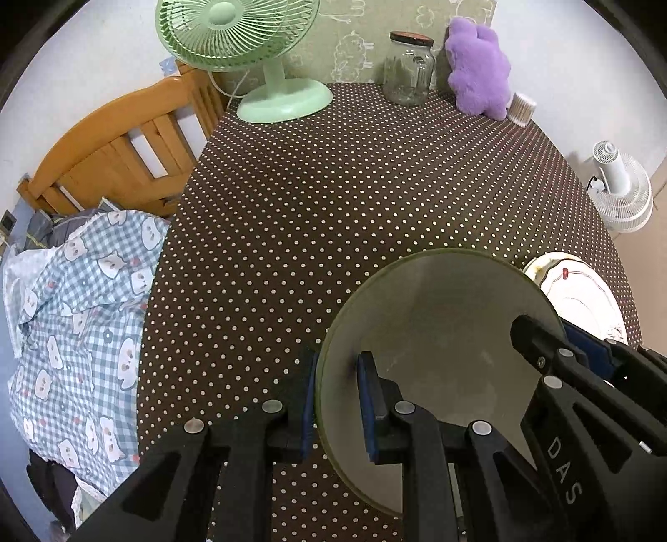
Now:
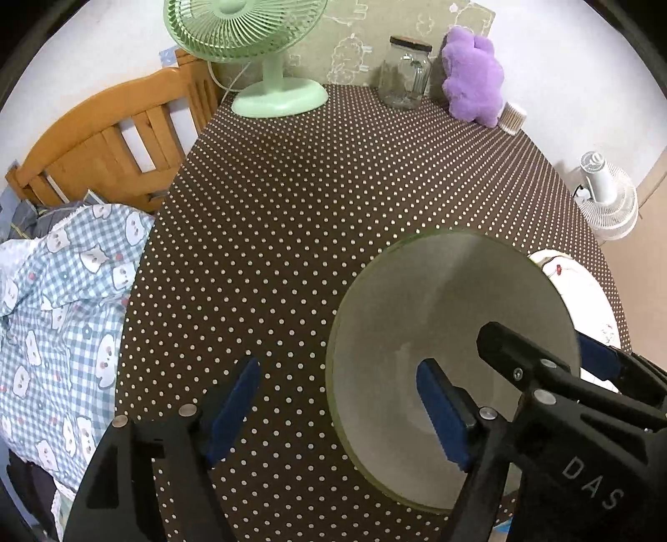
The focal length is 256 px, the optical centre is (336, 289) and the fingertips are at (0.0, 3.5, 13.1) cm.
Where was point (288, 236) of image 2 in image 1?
[294, 246]
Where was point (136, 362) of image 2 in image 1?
[156, 369]
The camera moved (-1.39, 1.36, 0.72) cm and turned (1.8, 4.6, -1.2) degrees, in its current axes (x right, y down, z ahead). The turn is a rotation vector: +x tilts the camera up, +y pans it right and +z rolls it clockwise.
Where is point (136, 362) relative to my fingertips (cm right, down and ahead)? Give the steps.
Match in image 1: (156, 369)
Lens distortion: too large to triangulate
Estimated depth ~ 16.1 cm
Right of the camera ~ -16.8 cm
Down from the camera ~ 6.2 cm
From the fingertips = (right, down, depth) - fingertips = (-16.8, 6.2, 16.1) - (0.0, 3.5, 13.1) = (-16.8, 2.7, 3.0) cm
Between the fingers? no
